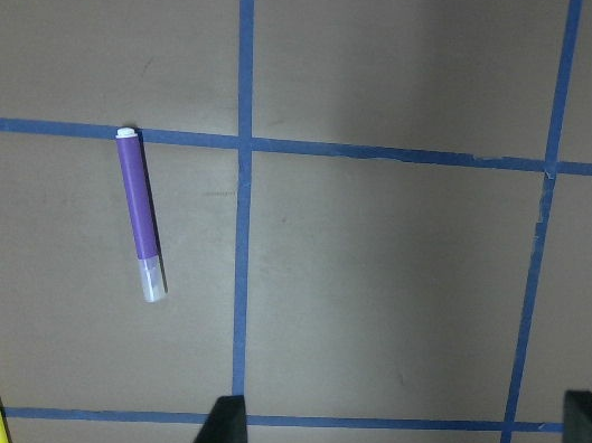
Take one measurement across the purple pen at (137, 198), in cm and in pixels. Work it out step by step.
Real size ≈ 13.8 cm
Opposite edges: (125, 127), (156, 300)
Size in pixels = √((156 − 125)² + (300 − 127)²) = 176 px
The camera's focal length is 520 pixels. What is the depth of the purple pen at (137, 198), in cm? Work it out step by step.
Depth = focal length × real size / size in pixels = 520 × 13.8 / 176 = 40.8 cm
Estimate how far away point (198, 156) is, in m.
0.392
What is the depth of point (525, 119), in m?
0.404
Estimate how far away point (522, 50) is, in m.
0.389
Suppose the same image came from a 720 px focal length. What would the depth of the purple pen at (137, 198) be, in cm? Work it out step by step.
Depth = focal length × real size / size in pixels = 720 × 13.8 / 176 = 56.5 cm
